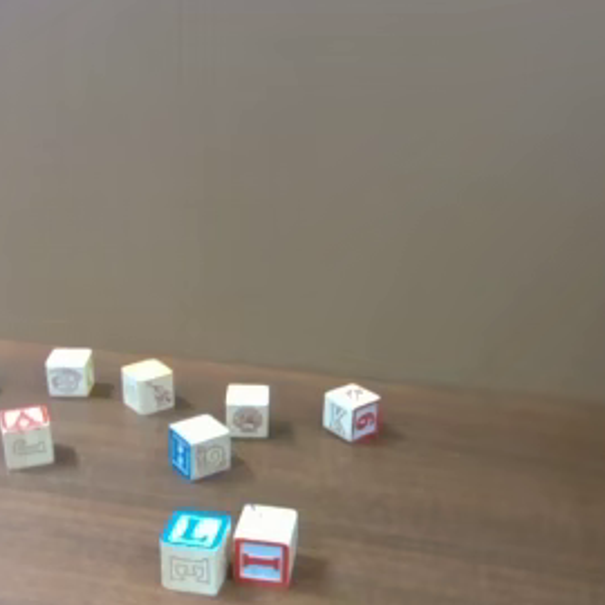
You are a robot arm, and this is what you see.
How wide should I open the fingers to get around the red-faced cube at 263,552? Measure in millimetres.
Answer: 32 millimetres
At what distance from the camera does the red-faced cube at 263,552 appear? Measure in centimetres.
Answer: 38 centimetres
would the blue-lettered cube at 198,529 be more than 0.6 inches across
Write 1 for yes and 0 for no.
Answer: 1
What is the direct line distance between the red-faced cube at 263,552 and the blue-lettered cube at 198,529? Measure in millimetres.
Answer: 36 millimetres
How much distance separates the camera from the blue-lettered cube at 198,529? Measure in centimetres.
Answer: 38 centimetres
